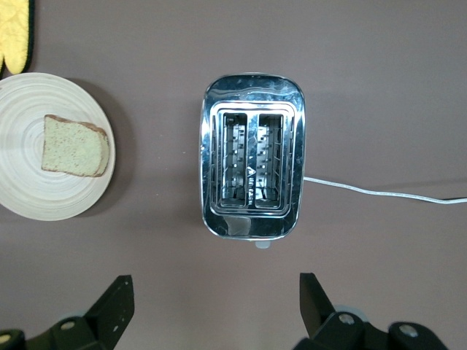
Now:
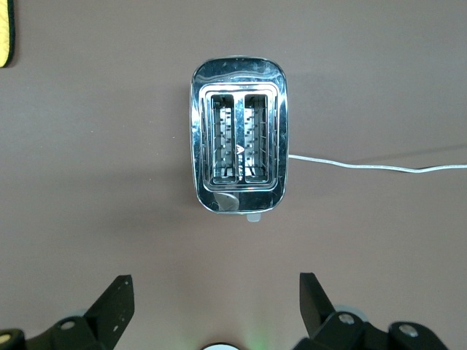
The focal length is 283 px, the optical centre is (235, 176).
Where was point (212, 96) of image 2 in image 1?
[225, 114]
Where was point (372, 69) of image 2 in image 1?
[397, 91]
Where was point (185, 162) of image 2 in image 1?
[194, 179]
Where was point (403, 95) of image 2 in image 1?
[431, 120]
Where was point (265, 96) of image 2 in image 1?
[281, 116]
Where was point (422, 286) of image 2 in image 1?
[447, 329]
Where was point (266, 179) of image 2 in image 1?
[278, 205]
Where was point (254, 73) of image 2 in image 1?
[270, 91]
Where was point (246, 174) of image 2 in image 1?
[257, 197]
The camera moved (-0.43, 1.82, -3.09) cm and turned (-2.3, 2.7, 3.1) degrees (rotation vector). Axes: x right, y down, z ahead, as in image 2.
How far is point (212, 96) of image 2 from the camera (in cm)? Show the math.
In image 1: (225, 114)
Lens distortion: small
Corrected for the turn = (225, 114) rotated by (2.3, -2.7, -3.1) degrees = (208, 103)
Parallax in y = 103 - 96 = 7 px, too small to triangulate
Estimated depth ≈ 44.5 cm
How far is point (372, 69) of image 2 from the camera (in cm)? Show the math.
In image 1: (397, 91)
Lens distortion: small
Corrected for the turn = (397, 91) rotated by (2.3, -2.7, -3.1) degrees = (377, 73)
Parallax in x = 377 - 372 = 5 px, too small to triangulate
Estimated depth ≈ 60.1 cm
